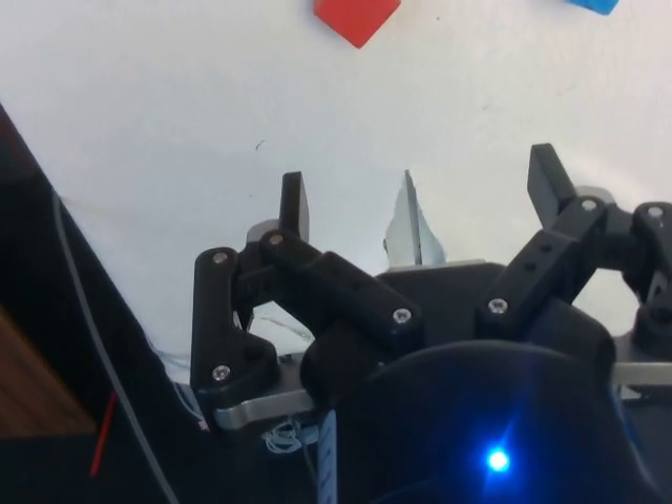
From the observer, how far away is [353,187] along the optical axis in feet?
2.246

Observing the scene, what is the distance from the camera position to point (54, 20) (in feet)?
1.820

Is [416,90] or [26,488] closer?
[416,90]

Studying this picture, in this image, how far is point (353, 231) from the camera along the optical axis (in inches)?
28.81

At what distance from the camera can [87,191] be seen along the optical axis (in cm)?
69.5

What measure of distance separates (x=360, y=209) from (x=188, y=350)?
0.362 m

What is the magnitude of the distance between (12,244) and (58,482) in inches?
20.26

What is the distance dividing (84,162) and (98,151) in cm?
2.2

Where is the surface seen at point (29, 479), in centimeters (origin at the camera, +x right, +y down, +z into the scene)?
(-53.4, 37.5, 111.6)

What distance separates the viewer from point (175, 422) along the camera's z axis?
114.0cm

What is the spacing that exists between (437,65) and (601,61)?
146 mm

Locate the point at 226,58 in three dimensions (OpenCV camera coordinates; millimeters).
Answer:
(-101, -185, 578)

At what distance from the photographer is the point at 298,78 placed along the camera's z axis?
1.941 ft

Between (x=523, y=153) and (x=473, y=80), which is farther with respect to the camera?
(x=523, y=153)

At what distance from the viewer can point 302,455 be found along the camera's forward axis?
1.088 metres

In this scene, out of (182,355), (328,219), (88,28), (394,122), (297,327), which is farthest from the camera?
(182,355)

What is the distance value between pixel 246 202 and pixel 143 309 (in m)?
0.245

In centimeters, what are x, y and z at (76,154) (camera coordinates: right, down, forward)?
(-26.8, -11.1, 65.9)

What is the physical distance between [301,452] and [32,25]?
77.7 centimetres

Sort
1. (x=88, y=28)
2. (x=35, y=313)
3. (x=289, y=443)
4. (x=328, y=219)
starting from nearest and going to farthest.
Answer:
(x=88, y=28) → (x=328, y=219) → (x=289, y=443) → (x=35, y=313)

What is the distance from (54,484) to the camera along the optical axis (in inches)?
43.61

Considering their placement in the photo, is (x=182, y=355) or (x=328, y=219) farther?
(x=182, y=355)

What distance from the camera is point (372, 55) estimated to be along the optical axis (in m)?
0.574
